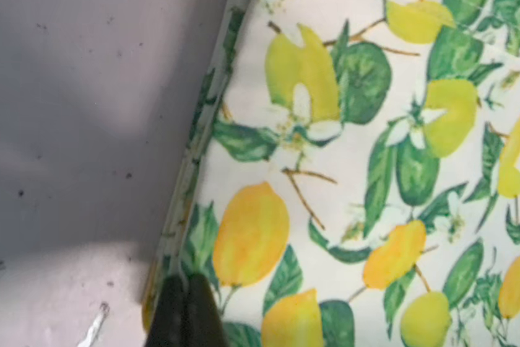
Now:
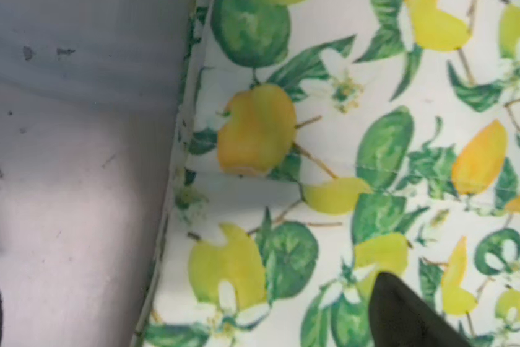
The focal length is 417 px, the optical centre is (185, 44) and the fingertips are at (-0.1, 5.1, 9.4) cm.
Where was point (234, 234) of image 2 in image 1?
[311, 40]
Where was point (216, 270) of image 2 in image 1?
[293, 71]
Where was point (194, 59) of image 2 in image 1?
out of view
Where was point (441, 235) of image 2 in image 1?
[508, 100]
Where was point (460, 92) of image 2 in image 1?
out of view
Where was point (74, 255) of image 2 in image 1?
[124, 51]
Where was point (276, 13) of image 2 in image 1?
out of view
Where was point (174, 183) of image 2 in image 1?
out of view
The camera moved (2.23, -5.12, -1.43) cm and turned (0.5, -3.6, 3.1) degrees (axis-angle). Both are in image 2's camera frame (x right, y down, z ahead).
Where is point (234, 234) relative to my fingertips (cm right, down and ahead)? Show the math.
Same point in image 1: (311, 40)
Lens distortion: small
Without the rotation = (311, 40) rotated by (-0.5, 3.6, -3.1) degrees = (340, 36)
Parallax in y = 36 - 234 = -198 px
Pixels from centre = 36 - 44 = -8 px
Depth = (focal length * move down - pixels from centre * move ahead) / parallax = (417 * (-5.12) - (-8) * (-1.43)) / (-198) = (-2135.04 - 11.44) / (-198) = -2146.48 / (-198) = 10.8 cm
Right of the camera ~ 1.3 cm
Down from the camera ~ 4.6 cm
From the fingertips = (right, down, depth) - fingertips = (1.3, 4.6, 10.8) - (-0.1, 5.1, 9.4) = (1.4, -0.5, 1.4) cm
Between the fingers? no
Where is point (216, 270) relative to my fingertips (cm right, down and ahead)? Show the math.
Same point in image 1: (293, 71)
Lens distortion: small
Without the rotation = (293, 71) rotated by (-0.5, 3.6, -3.1) degrees = (323, 68)
Parallax in y = 68 - 270 = -202 px
Pixels from centre = 68 - 44 = 24 px
Depth = (focal length * move down - pixels from centre * move ahead) / parallax = (417 * (-5.12) - 24 * (-1.43)) / (-202) = (-2135.04 - (-34.32)) / (-202) = -2100.72 / (-202) = 10.4 cm
Right of the camera ~ 0.8 cm
Down from the camera ~ 5.2 cm
From the fingertips = (right, down, depth) - fingertips = (0.8, 5.2, 10.4) - (-0.1, 5.1, 9.4) = (0.9, 0.1, 1.0) cm
Between the fingers? maybe
